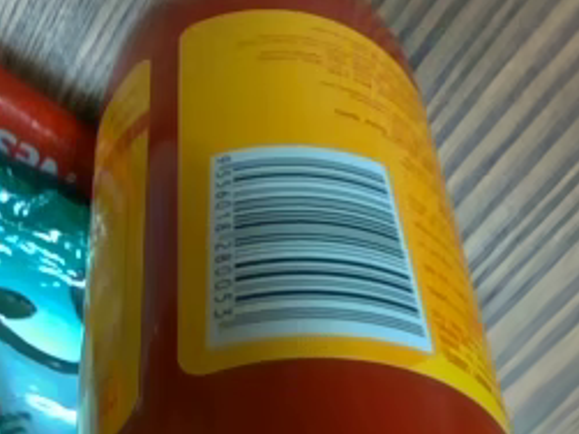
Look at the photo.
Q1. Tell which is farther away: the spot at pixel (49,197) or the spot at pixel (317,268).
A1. spot at pixel (49,197)

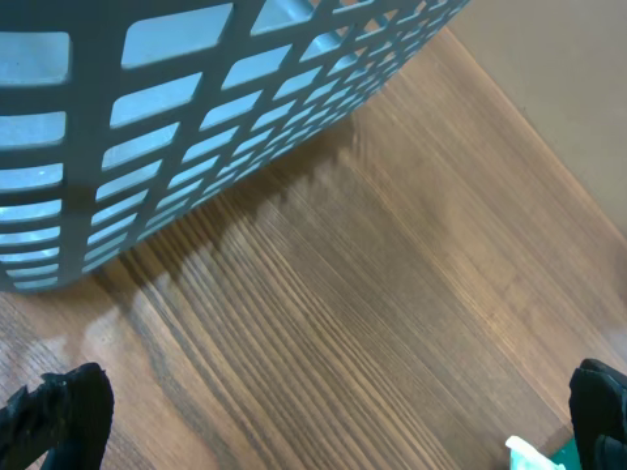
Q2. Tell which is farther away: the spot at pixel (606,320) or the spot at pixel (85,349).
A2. spot at pixel (606,320)

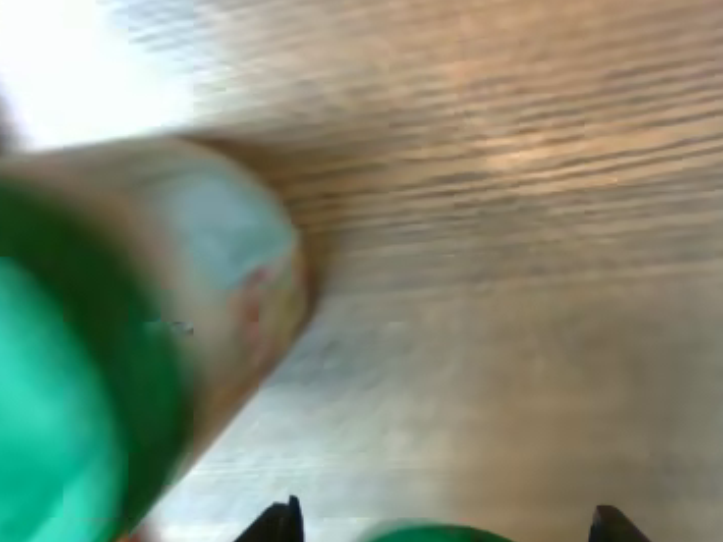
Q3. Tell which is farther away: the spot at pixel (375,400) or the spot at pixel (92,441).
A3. spot at pixel (375,400)

